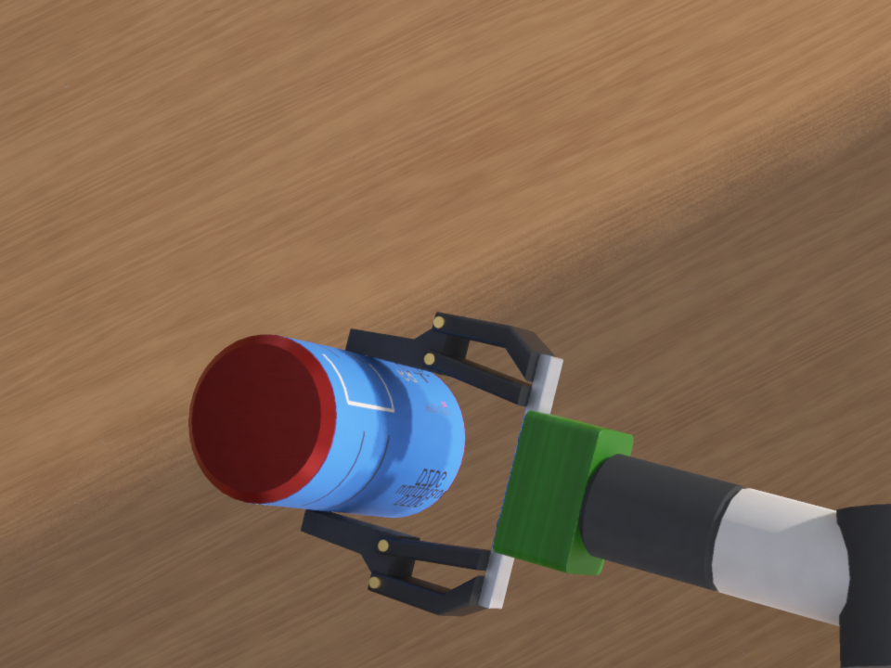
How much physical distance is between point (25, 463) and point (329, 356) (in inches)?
43.32

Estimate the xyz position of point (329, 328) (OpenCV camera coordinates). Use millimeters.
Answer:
(-94, -4, 2093)

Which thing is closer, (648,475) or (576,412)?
(648,475)

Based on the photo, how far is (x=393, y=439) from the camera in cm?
103.8

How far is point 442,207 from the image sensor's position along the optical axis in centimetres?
210.9

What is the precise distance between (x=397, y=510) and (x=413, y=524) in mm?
987

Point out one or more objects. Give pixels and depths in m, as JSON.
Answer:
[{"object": "can", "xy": [324, 429], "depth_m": 0.993}]

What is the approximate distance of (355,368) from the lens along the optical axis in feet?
3.368

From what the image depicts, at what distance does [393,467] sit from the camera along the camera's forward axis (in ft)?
3.425

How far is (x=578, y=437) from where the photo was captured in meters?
0.992

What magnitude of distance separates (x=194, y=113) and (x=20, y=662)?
1.519ft

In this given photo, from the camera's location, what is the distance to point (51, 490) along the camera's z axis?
2070 millimetres

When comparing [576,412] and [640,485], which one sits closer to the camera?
[640,485]

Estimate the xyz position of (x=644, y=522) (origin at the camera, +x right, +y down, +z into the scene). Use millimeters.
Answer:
(74, 71, 973)

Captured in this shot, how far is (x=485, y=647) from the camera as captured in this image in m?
2.054

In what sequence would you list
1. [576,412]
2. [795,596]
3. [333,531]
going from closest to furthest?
[795,596]
[333,531]
[576,412]

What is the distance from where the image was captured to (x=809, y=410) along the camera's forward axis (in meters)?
2.086

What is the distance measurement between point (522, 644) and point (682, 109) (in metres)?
0.455
